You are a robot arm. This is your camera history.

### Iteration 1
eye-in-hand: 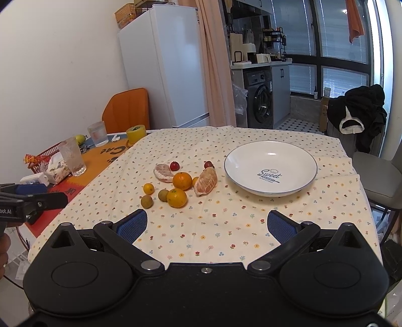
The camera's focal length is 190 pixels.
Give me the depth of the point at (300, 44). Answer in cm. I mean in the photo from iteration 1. 211.0

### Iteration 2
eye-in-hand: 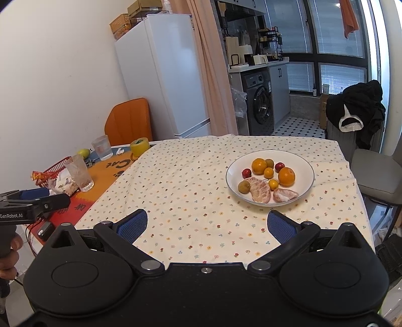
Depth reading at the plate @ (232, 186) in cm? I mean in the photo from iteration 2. 41.9
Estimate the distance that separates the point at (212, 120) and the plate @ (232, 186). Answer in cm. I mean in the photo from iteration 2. 112.0
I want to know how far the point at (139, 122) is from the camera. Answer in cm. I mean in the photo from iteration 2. 125.6
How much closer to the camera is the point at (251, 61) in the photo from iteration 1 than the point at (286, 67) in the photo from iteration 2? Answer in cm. 42.0
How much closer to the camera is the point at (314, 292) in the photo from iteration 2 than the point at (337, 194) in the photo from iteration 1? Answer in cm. 28.5
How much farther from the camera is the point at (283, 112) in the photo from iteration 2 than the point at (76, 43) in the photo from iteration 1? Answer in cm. 156.8
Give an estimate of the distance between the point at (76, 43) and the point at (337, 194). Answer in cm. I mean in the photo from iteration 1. 171.1
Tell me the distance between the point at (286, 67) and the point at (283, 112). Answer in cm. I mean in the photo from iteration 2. 70.3
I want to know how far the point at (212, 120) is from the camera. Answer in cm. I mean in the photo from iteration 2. 146.1
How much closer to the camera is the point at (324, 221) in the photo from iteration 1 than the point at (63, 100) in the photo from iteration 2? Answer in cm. 75.4
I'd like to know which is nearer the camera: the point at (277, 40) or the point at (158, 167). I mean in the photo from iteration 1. point at (158, 167)
